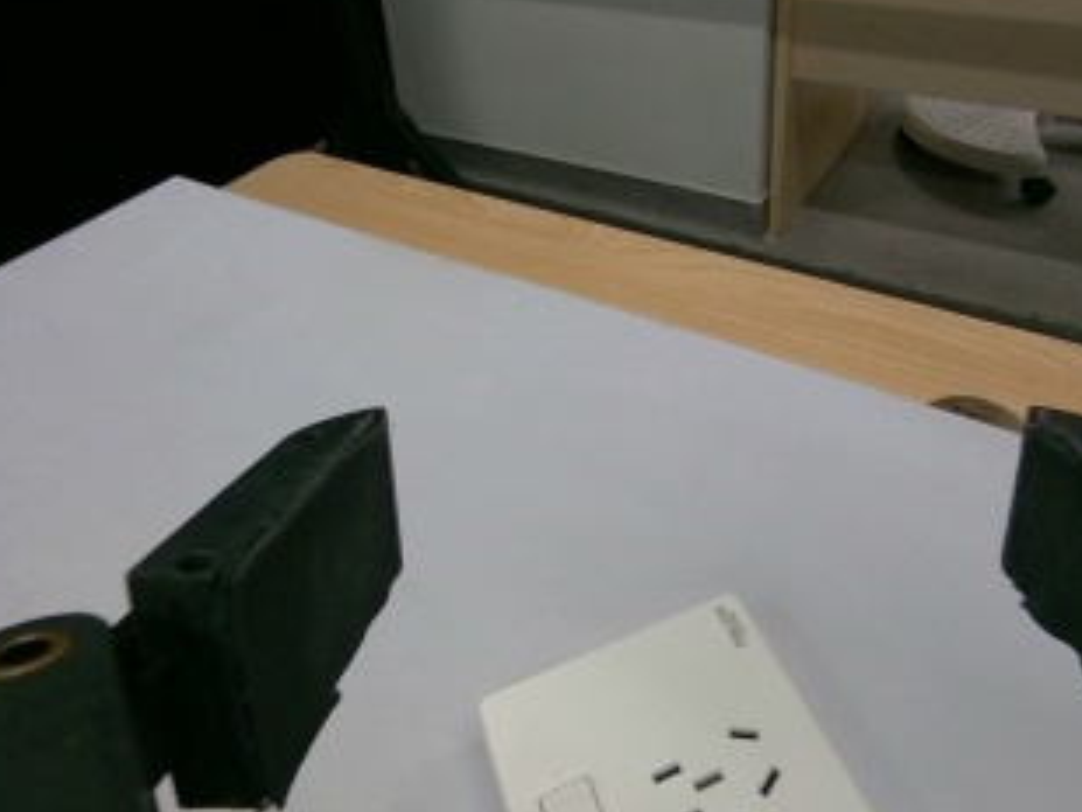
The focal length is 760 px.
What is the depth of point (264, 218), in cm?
49.1
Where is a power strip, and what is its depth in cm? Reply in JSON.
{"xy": [660, 729], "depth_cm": 20.8}
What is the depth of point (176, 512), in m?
0.310
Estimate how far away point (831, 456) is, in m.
0.307
